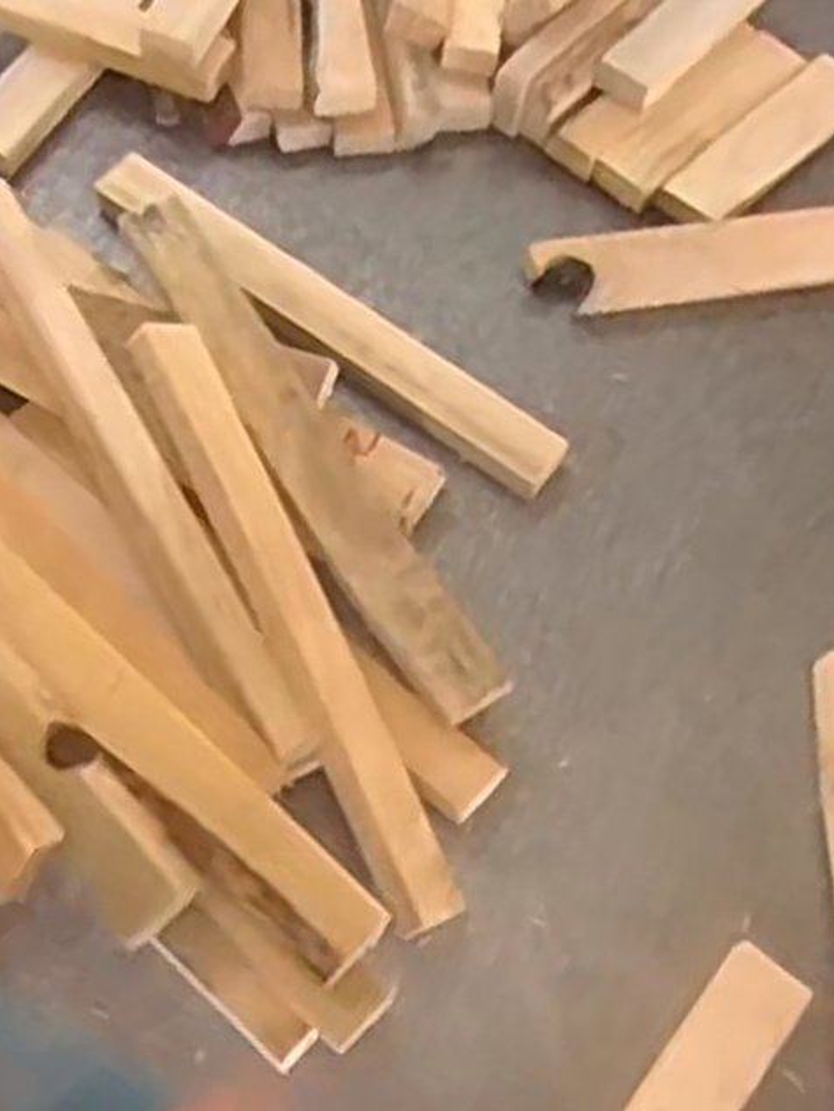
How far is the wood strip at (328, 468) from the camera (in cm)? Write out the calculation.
Edge pixels: (135, 211), (479, 712)
True span ≈ 27.8 cm
Span in the image = √((479 - 135)² + (712 - 211)²) = 608 px
Focal length ≈ 1370 px
Distance = focal length × true span / span in the image = 1370 × 27.8 / 608 = 62.6 cm
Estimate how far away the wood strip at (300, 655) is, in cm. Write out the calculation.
Edge pixels: (161, 323), (435, 926)
True span ≈ 28.6 cm
Span in the image = √((435 - 161)² + (926 - 323)²) = 662 px
Distance = focal length × true span / span in the image = 1370 × 28.6 / 662 = 59.2 cm
